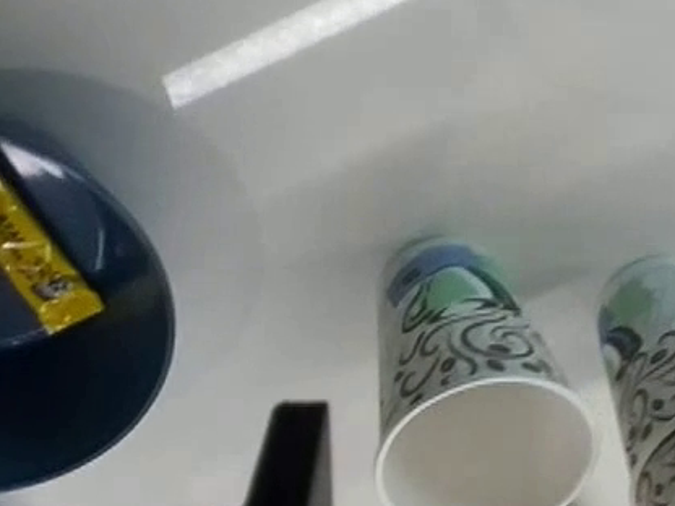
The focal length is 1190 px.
viewer distance to the point at (609, 68) ... 0.485 meters
the point at (581, 419) → the point at (609, 68) length ... 0.146 meters
the point at (581, 419) distance to camera ... 0.449 meters
the point at (487, 330) depth ... 0.457 meters
the point at (333, 315) z-depth ... 0.548 meters
true distance the point at (276, 448) to the point at (672, 115) ... 0.399 meters
the point at (555, 60) z distance from camera ... 0.481 meters
camera-nearest of the point at (672, 115) and the point at (276, 448) ... The point at (276, 448)
